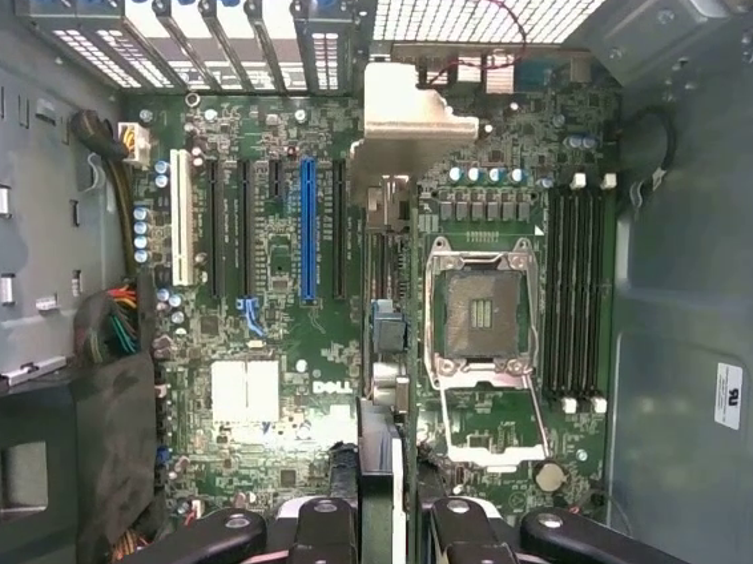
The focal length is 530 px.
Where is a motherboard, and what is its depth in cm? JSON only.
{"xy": [264, 379], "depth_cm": 34.9}
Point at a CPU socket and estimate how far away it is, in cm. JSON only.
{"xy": [480, 313], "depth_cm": 35.2}
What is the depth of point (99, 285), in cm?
31.1
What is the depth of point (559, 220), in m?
0.349
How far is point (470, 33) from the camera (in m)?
0.293
